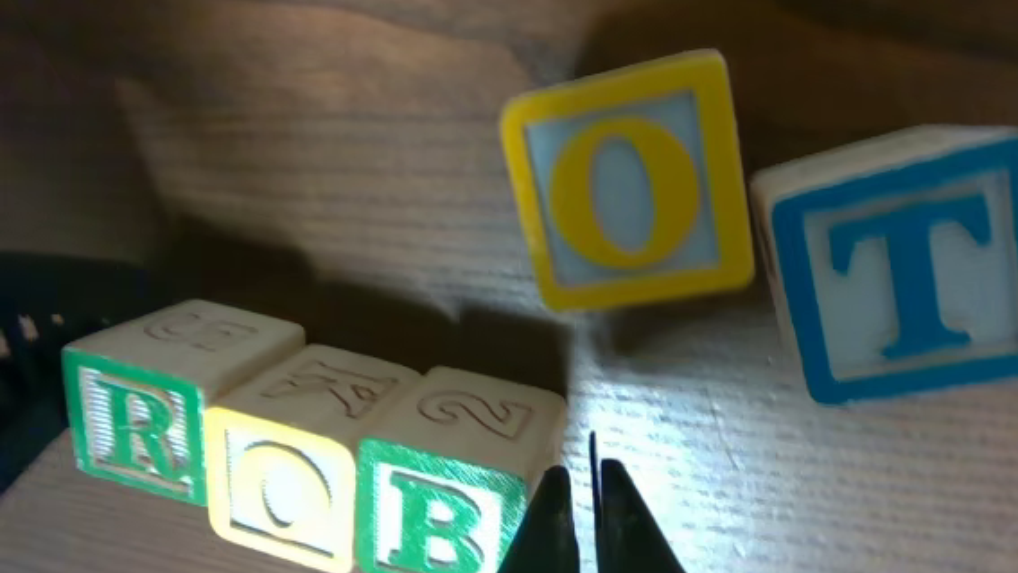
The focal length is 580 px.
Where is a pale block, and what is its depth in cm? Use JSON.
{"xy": [289, 423], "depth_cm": 10.1}
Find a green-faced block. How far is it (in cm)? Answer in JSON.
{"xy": [149, 369], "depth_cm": 10.4}
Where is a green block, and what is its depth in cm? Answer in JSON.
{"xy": [440, 505], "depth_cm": 9.7}
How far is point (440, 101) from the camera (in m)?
0.11
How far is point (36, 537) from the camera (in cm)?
17.3
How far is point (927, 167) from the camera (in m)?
0.07
